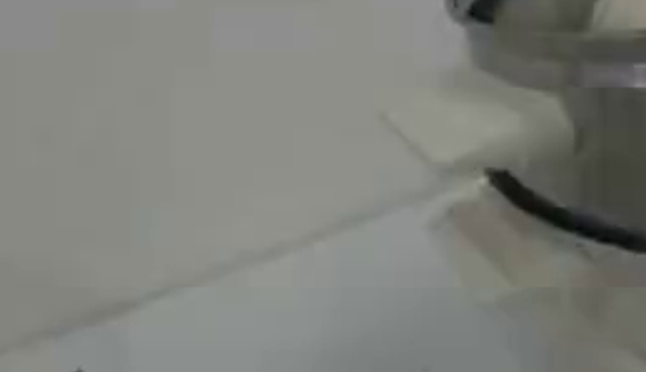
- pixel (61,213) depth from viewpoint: 65.4 cm
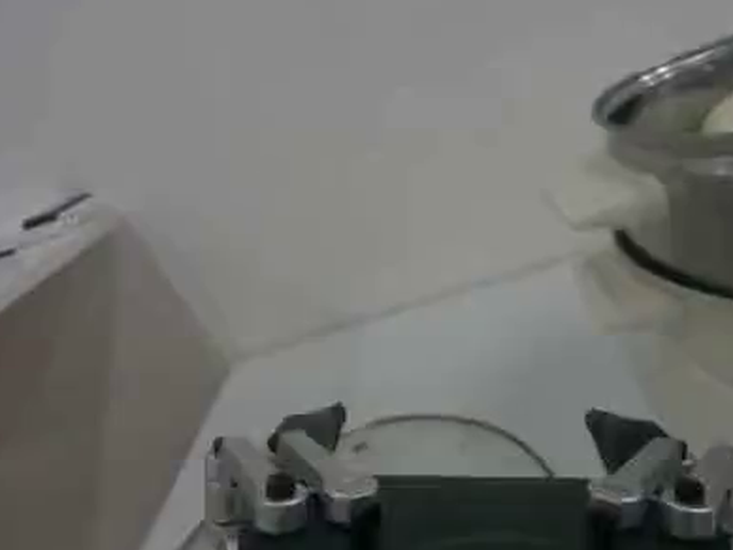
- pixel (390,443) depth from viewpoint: 50.1 cm
